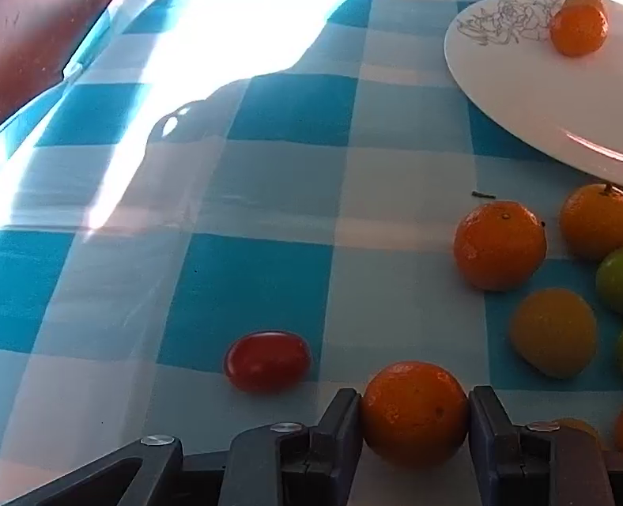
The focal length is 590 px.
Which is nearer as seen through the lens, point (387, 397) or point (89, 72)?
point (387, 397)

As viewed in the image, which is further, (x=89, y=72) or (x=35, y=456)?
(x=89, y=72)

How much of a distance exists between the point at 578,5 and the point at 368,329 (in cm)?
23.2

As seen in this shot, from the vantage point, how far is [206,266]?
0.720 feet

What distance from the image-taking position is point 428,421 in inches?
5.18

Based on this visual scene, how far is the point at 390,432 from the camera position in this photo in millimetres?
134

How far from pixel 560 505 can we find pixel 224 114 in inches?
9.62

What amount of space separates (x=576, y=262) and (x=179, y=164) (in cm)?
17.3

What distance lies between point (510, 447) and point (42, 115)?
0.959 ft

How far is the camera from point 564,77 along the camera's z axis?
285mm

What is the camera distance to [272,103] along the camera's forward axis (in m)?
0.28

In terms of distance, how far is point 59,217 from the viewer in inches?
9.61

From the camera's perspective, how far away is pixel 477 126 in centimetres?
26.6

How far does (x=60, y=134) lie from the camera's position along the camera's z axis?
0.28 meters

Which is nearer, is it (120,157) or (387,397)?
(387,397)

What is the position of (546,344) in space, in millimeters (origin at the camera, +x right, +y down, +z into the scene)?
(73, 29, 172)

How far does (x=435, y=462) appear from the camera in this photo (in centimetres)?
13.4

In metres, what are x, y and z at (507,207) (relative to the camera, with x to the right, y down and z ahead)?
(0.068, -0.016, 0.198)

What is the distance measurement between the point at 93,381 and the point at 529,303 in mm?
149

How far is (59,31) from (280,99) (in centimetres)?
15.9

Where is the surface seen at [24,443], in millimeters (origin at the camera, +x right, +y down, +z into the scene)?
(-101, 63, 179)

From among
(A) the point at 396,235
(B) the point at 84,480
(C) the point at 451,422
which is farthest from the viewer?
(A) the point at 396,235

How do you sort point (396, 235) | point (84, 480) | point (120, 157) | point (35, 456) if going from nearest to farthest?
point (84, 480) < point (35, 456) < point (396, 235) < point (120, 157)
